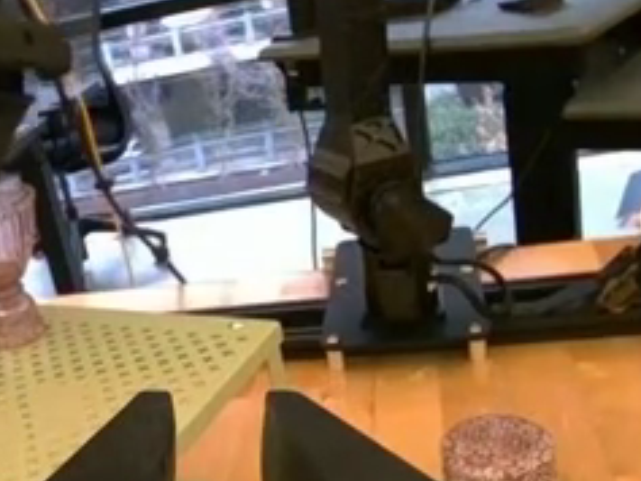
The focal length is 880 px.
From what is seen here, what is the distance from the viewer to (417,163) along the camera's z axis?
689 millimetres

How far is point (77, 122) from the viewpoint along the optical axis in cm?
216.6

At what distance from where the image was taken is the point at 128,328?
0.524m

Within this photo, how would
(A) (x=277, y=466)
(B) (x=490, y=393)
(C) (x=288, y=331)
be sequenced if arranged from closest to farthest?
(A) (x=277, y=466) < (B) (x=490, y=393) < (C) (x=288, y=331)

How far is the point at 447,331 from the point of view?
2.322 feet

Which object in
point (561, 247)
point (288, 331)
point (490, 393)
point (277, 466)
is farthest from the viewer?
point (561, 247)

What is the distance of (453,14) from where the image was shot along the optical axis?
1174 millimetres

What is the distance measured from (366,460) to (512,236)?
1035mm

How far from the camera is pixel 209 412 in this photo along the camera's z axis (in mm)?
432

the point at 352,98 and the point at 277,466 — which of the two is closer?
the point at 277,466

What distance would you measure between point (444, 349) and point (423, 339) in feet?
0.074

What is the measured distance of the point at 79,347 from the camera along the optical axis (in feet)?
1.672

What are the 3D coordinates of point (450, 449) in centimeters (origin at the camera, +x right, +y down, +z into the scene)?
(7.3, 12.4, 53.7)

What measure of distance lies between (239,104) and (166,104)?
0.289 metres

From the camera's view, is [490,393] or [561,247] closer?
[490,393]

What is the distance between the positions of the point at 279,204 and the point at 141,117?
65.0cm

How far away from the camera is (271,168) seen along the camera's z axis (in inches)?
139.55

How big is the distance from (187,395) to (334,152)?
285 mm

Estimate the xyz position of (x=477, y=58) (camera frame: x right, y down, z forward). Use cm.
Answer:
(17.0, -20.7, 106.6)

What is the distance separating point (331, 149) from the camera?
0.677 m

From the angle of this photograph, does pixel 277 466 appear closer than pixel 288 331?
Yes

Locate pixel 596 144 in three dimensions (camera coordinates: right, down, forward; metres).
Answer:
(0.289, -0.103, 1.036)

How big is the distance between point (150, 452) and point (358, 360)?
2.119 ft
